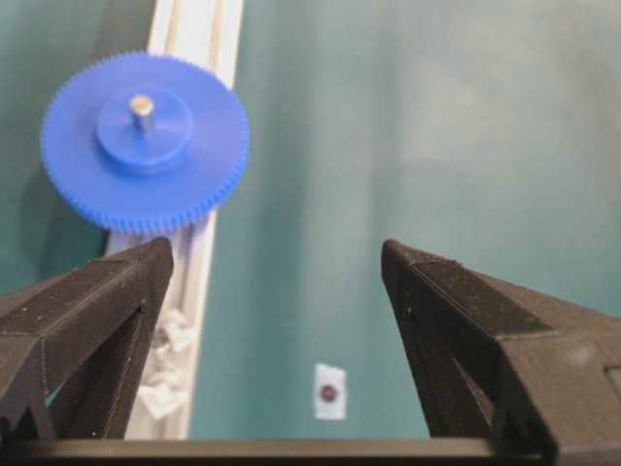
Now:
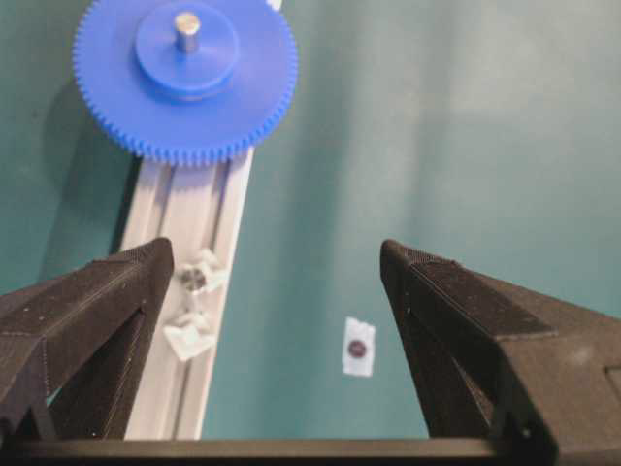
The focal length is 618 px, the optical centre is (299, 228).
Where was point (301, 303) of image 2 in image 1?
[271, 354]
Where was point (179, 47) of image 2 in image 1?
[137, 126]
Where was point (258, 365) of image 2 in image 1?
[234, 417]
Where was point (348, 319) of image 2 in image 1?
[318, 365]
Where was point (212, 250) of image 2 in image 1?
[181, 310]
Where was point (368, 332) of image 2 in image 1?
[338, 376]
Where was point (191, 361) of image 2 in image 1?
[165, 418]
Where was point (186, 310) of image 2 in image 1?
[158, 369]
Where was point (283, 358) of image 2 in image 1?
[258, 409]
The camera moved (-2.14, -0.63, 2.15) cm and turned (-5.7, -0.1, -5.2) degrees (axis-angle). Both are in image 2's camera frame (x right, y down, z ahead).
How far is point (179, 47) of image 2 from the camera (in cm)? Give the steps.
In image 1: (137, 126)
Lens distortion: small
With the camera's turn undone = (137, 126) rotated by (5.7, 0.1, 5.2) degrees = (147, 47)
Parallax in x = 147 - 179 = -32 px
Pixels from centre = 147 - 299 = -152 px
Depth = (focal length · move right - pixels from centre · move ahead) / parallax = (618 · (-2.14) - (-152) · 2.15) / (-32) = (-1322.52 - (-326.8)) / (-32) = -995.72 / (-32) = 31.1 cm
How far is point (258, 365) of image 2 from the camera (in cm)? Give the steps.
In image 1: (234, 417)
Lens distortion: small
With the camera's turn undone = (234, 417) rotated by (5.7, 0.1, 5.2) degrees = (223, 345)
Parallax in x = 223 - 258 = -35 px
Pixels from centre = 223 - 299 = -76 px
Depth = (focal length · move right - pixels from centre · move ahead) / parallax = (618 · (-2.14) - (-76) · 2.15) / (-35) = (-1322.52 - (-163.4)) / (-35) = -1159.12 / (-35) = 33.1 cm
